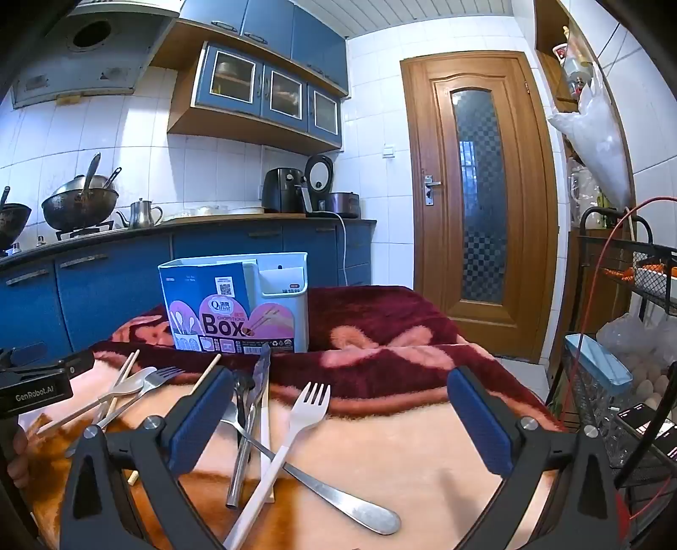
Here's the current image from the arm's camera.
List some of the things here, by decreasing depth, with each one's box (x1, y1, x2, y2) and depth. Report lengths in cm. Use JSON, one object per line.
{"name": "wooden door", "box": [402, 52, 557, 362], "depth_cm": 123.2}
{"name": "black air fryer", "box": [262, 168, 306, 213], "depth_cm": 123.0}
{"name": "metal kettle", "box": [116, 198, 163, 229], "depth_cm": 82.2}
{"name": "metal knife", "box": [226, 343, 271, 509], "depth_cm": 23.2}
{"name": "metal spoon", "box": [234, 371, 254, 446], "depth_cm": 21.7}
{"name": "metal fork", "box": [65, 367, 184, 458], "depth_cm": 20.1}
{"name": "white plastic fork", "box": [223, 382, 330, 550], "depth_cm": 19.1}

